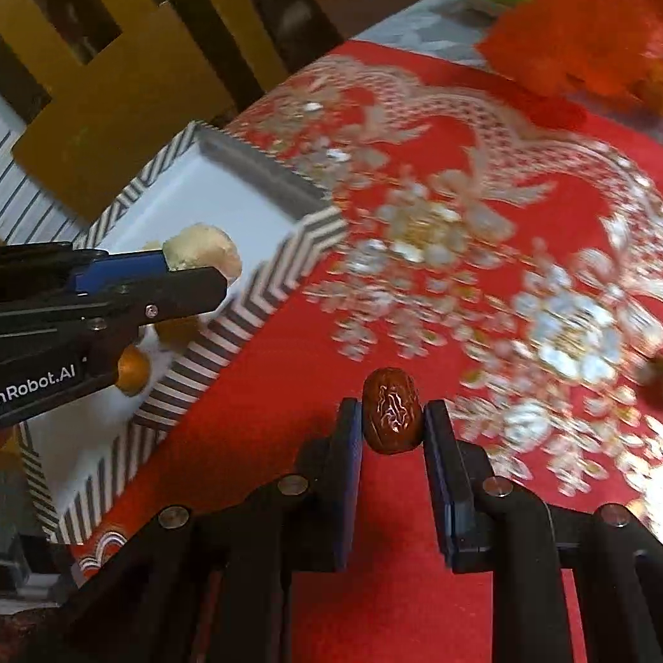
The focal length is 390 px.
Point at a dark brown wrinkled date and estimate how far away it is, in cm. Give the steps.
Position in the image: (392, 411)
Endpoints: (389, 368), (395, 453)
Span in pixels = √((395 - 389)² + (453 - 368)²) = 85 px
Actual span ≈ 2.6 cm
Distance from the camera = focal length · actual span / span in pixels = 390 · 2.6 / 85 = 11.9 cm
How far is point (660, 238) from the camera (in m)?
0.189
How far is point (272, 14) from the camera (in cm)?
64.3
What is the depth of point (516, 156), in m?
0.240
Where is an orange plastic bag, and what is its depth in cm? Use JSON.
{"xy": [618, 20], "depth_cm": 14.8}
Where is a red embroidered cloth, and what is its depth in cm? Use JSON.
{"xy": [529, 250], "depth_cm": 20.9}
